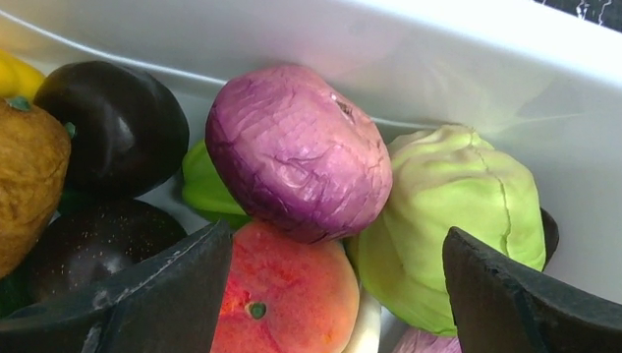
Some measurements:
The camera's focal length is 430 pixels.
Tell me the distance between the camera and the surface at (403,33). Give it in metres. ~0.135 m.
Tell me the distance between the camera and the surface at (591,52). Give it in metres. ~0.128 m.
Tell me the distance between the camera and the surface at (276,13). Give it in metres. ~0.139 m.
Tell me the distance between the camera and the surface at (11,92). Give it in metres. ~0.186 m.
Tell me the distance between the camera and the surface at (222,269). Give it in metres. ~0.144 m.
